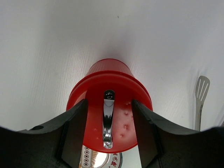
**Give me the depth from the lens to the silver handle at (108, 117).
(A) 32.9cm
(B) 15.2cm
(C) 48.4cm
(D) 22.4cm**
B

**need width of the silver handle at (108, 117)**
1.1cm

